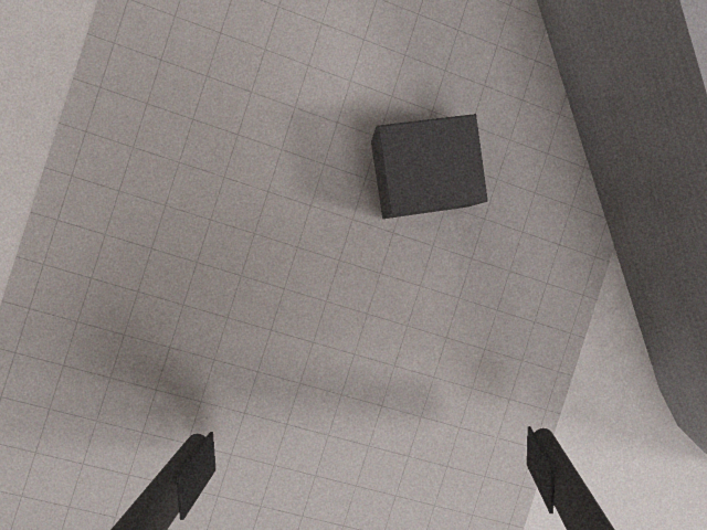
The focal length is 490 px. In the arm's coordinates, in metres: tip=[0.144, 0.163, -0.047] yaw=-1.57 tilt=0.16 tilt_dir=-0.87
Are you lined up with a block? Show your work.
Block: pixel (429, 166)
Spot straight below the gripper: (367, 426)
Offset right in the image ~ 0.019 m
Offset up in the image ~ 0.095 m
Image right, in the arm's axes = (cos(yaw), sin(yaw)) = (cos(-1.57), sin(-1.57)) = (0.001, -1.000)
Image up, in the arm's axes = (-sin(yaw), cos(yaw)) = (1.000, 0.001)
Move = offset right * image right + offset up * image up = 0.019 * (0.001, -1.000) + 0.095 * (1.000, 0.001) = (0.095, -0.019) m
Goal = tip + move = (0.144, 0.163) + (0.095, -0.019) = (0.239, 0.144) m
Length of the move = sqrt(0.095**2 + (-0.019)**2) = 0.097 m
Lined up (within 0.02 m)? 0.097 >= 0.02, so no
